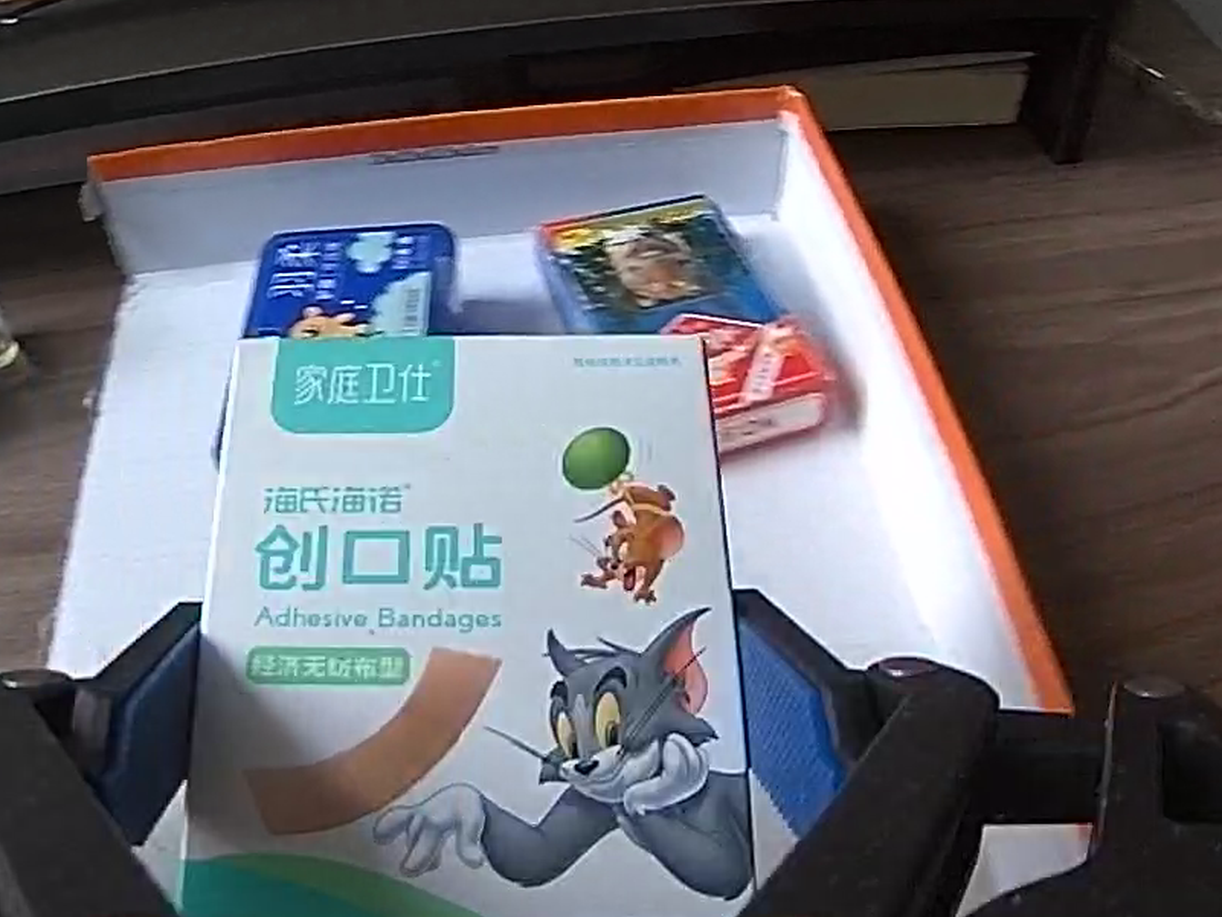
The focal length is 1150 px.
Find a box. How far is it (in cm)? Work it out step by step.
Pixel: (466, 630)
Opposite edges: (201, 646), (734, 636)
Size in pixels = sqrt((734 - 201)^2 + (646 - 636)^2) = 533 px
Real size ≈ 6.2 cm
Distance from the camera = focal length * real size / size in pixels = 1150 * 6.2 / 533 = 13.4 cm
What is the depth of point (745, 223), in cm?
36.6
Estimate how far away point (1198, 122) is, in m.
0.404
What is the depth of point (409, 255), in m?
0.323
